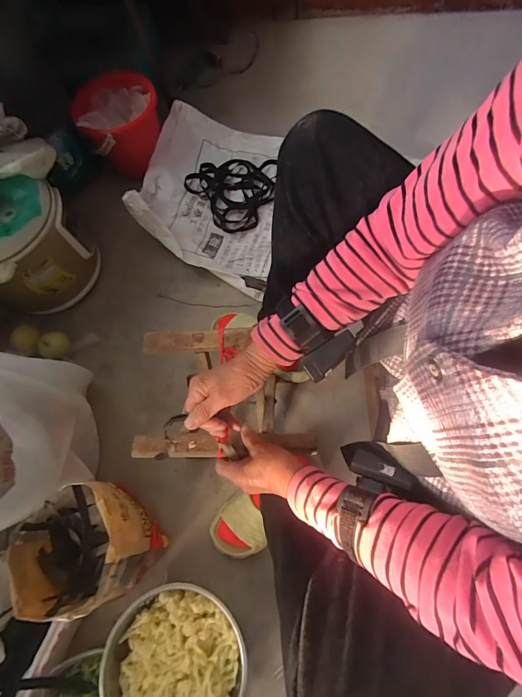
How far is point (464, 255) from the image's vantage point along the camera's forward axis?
22.4cm

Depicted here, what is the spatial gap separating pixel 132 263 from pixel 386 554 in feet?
2.875

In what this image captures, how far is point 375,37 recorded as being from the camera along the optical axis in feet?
3.679

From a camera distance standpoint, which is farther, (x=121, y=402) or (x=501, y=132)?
(x=121, y=402)

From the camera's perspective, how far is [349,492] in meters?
0.367

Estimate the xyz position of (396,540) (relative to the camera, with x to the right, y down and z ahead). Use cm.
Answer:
(12.2, 17.3, 31.2)

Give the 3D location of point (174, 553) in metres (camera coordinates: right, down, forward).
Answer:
(-0.175, 0.418, 0.702)

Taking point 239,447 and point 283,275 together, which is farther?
point 283,275

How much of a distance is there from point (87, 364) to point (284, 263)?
1.876ft

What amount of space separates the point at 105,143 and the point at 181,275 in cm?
37.2

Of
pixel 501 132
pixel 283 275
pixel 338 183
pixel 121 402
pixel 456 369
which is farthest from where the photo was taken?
pixel 121 402

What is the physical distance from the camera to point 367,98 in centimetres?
105.1

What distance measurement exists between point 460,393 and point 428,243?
6.92 inches

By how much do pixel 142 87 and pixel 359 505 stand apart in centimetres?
110.5

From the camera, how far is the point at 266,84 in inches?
46.35

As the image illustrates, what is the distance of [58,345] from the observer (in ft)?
2.733

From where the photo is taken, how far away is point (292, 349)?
41.9cm

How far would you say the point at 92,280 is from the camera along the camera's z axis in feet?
2.895

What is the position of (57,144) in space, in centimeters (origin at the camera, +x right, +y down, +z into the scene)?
(-53.6, -53.8, 91.0)

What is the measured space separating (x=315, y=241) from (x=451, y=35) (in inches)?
44.08

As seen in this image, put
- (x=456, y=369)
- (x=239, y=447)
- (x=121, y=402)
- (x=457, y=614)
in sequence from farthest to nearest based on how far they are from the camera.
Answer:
(x=121, y=402) > (x=239, y=447) > (x=457, y=614) > (x=456, y=369)

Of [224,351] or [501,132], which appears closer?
[501,132]

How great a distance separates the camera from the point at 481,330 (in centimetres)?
18.8
